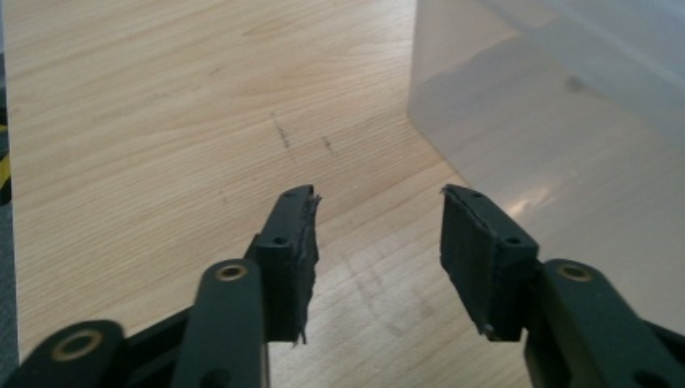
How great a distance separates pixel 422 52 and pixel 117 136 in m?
0.185

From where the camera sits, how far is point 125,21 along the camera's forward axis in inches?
10.53

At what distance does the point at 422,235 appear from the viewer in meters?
0.170

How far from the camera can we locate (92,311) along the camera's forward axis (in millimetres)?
162

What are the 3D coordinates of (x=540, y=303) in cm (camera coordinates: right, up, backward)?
(3.9, -2.1, -6.8)

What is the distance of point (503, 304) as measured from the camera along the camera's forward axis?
7.5 centimetres

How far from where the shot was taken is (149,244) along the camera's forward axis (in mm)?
177

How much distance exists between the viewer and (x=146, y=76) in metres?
0.237

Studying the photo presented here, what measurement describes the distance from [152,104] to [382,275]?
181mm

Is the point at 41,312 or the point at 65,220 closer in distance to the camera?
the point at 41,312

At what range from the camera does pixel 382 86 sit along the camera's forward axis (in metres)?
0.220

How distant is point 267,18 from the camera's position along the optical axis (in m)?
0.259

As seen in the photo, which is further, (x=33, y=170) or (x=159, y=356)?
(x=33, y=170)

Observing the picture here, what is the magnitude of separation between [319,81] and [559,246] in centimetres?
16.3

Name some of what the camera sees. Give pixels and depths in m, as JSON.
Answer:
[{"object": "box wall", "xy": [566, 122], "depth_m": 0.117}]

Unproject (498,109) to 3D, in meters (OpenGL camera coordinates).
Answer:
(0.063, 0.034, -0.143)

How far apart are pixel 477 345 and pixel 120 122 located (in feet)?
0.771

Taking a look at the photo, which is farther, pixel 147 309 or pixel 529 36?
pixel 147 309
